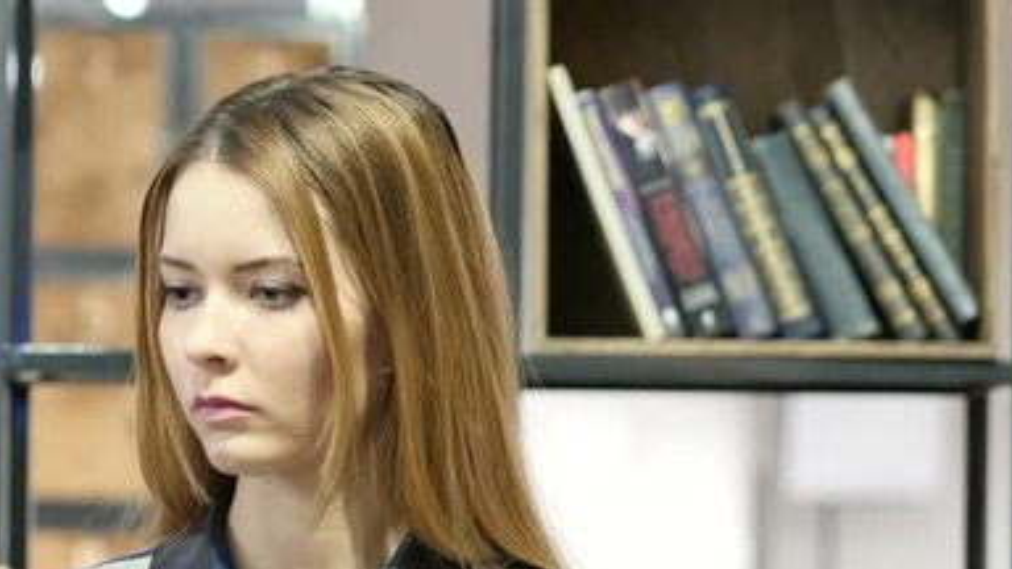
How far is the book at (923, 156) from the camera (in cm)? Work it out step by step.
Endpoints: (923, 90), (930, 222)
Real size ~ 13.2 cm
Apparent size = sqrt((930 - 923)**2 + (222 - 90)**2) = 132 px
Focal length ~ 2530 px
Distance from the camera = focal length * real size / apparent size = 2530 * 13.2 / 132 = 253.0 cm
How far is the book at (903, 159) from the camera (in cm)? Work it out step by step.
Endpoints: (901, 130), (912, 188)
Real size ~ 5.9 cm
Apparent size = sqrt((912 - 901)**2 + (188 - 130)**2) = 59 px
Distance from the camera = focal length * real size / apparent size = 2530 * 5.9 / 59 = 253.0 cm
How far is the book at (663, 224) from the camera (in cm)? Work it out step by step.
Endpoints: (613, 84), (714, 336)
Real size ~ 26.7 cm
Apparent size = sqrt((714 - 613)**2 + (336 - 84)**2) = 271 px
Distance from the camera = focal length * real size / apparent size = 2530 * 26.7 / 271 = 249.3 cm
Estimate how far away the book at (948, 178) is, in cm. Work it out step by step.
Endpoints: (953, 87), (951, 257)
Real size ~ 16.9 cm
Apparent size = sqrt((953 - 951)**2 + (257 - 87)**2) = 170 px
Distance from the camera = focal length * real size / apparent size = 2530 * 16.9 / 170 = 251.5 cm
